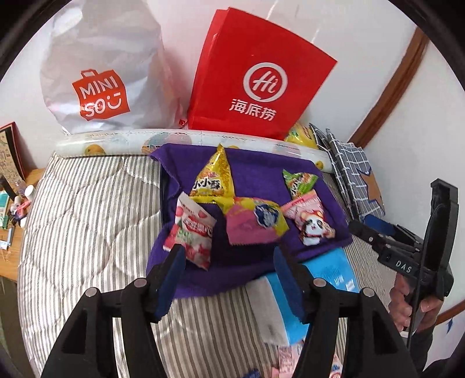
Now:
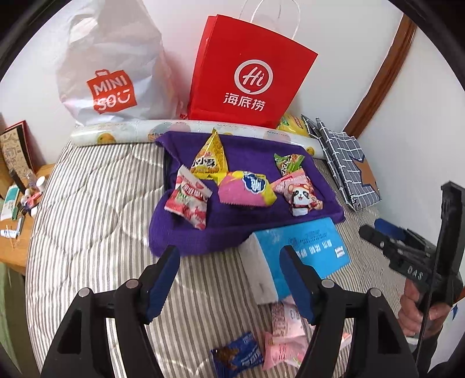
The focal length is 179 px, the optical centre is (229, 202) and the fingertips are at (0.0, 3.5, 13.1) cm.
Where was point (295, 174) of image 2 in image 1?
[307, 196]
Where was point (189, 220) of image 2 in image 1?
[193, 260]
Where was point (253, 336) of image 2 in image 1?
[259, 373]
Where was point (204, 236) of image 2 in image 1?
[209, 276]
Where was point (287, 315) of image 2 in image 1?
[294, 351]
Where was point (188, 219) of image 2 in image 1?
[191, 260]
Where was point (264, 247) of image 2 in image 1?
[275, 289]
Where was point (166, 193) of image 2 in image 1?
[164, 227]
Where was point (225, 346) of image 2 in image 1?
out of view
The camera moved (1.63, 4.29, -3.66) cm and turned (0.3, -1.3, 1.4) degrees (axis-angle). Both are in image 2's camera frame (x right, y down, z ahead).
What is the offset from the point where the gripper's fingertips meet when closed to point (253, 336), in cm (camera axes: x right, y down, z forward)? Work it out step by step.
Same point in image 1: (259, 373)
Lens distortion: too large to triangulate
Estimated depth ≈ 17.3 cm
Right of the camera ≈ 2.9 cm
Down from the camera ≈ 16.5 cm
From the fingertips = (right, down, depth) - fingertips = (2.9, 16.5, 17.3) - (0.0, 3.5, 13.1) = (2.9, 13.0, 4.2) cm
Is that point where the fingertips would close? no
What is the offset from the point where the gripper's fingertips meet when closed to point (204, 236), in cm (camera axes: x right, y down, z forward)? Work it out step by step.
Same point in image 1: (209, 276)
Lens distortion: too large to triangulate
Estimated depth ≈ 21.0 cm
Right of the camera = (x - centre x) · depth / focal length = (204 - 229) · 21.0 / 179 = -2.9 cm
Down from the camera = (y - centre y) · depth / focal length = (236 - 202) · 21.0 / 179 = 4.0 cm
From the fingertips = (right, down, depth) - fingertips = (-2.9, 4.0, 21.0) - (0.0, 3.5, 13.1) = (-2.9, 0.5, 7.9) cm
Is that point where the fingertips would close? no
